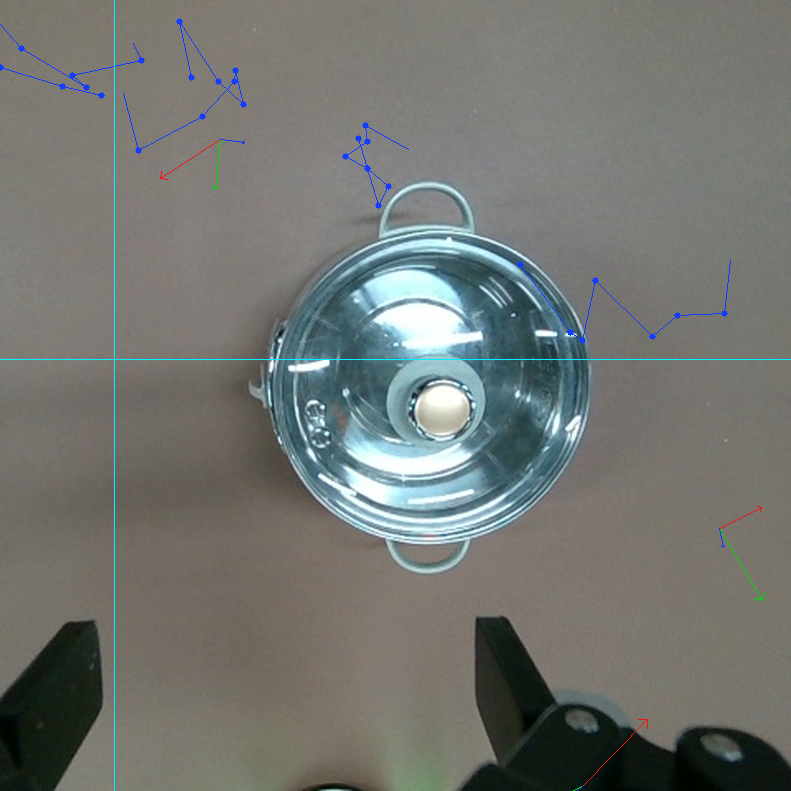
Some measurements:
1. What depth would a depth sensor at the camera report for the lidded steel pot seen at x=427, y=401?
Along the camera's viewing axis, the lidded steel pot seen at x=427, y=401 is 17.1 inches out.
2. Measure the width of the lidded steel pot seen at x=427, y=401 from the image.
The true width of the lidded steel pot seen at x=427, y=401 is 9.6 inches.
